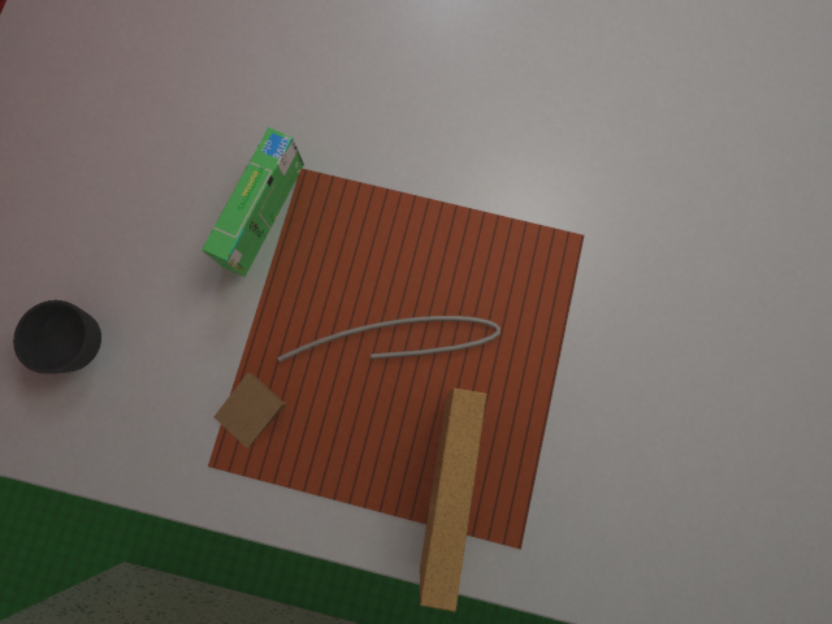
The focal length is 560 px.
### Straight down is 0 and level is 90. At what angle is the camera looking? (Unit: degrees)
11

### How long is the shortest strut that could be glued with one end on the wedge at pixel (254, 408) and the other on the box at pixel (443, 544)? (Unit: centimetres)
14.8

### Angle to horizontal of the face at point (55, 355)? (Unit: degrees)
0

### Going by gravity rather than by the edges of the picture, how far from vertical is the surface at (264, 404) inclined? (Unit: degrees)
72

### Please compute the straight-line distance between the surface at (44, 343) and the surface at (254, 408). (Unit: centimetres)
21.5

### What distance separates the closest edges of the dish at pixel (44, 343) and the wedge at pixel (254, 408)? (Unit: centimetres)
12.9

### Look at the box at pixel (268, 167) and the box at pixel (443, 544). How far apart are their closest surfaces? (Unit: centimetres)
22.9

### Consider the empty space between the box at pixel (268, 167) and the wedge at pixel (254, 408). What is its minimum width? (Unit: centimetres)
9.6

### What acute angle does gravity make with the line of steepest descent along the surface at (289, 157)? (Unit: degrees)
1

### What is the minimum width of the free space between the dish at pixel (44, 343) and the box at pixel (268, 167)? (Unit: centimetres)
12.7

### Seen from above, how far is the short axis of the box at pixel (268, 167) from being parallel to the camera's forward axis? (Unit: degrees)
66

